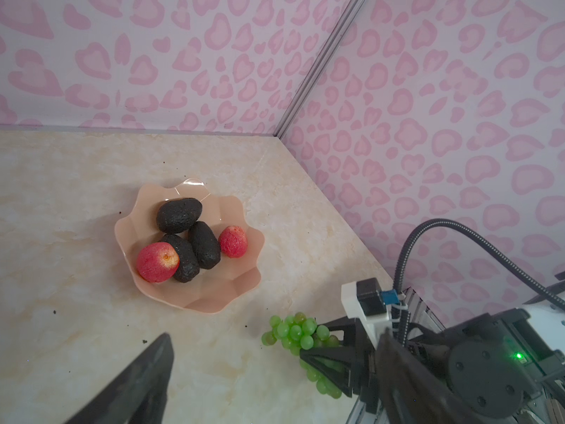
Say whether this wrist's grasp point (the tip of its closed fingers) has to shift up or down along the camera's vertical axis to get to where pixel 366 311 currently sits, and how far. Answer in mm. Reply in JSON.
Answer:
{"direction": "down", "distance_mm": 59}

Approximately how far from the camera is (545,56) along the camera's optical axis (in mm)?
538

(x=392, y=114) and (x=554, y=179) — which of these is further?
(x=392, y=114)

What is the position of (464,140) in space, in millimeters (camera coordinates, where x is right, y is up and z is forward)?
(485, 178, 653)

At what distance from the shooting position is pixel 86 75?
1.448ft

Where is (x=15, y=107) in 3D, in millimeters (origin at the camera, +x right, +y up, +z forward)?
(-479, 176, 405)

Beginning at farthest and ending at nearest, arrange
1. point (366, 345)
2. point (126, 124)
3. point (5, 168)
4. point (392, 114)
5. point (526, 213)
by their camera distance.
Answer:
point (392, 114) → point (526, 213) → point (126, 124) → point (5, 168) → point (366, 345)

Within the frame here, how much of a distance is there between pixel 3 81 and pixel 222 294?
491 millimetres

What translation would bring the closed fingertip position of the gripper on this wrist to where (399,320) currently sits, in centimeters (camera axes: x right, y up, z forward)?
(14.3, -6.9, 19.2)

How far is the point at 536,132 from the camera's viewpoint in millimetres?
571

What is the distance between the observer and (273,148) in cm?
87.8

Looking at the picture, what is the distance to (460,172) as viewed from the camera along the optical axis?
67.4cm

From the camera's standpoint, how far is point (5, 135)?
384mm

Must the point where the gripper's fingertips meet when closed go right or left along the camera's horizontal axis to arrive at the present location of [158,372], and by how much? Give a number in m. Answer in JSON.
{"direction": "left", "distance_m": 0.038}

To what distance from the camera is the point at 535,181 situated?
23.22 inches

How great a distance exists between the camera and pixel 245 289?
399 mm

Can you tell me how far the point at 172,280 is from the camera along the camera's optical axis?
38.2 cm

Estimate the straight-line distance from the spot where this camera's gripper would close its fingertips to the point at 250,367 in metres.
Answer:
0.349

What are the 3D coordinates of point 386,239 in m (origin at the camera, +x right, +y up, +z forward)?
(0.358, -0.088, 0.839)

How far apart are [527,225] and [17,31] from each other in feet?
3.571

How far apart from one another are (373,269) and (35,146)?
856mm

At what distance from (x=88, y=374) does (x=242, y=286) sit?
220mm

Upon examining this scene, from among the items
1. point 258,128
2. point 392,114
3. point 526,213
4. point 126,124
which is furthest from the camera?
point 258,128

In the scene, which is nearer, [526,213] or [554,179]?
[554,179]

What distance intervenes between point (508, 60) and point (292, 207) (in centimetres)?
60.7

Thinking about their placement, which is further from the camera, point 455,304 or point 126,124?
point 455,304

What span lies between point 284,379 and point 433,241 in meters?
0.609
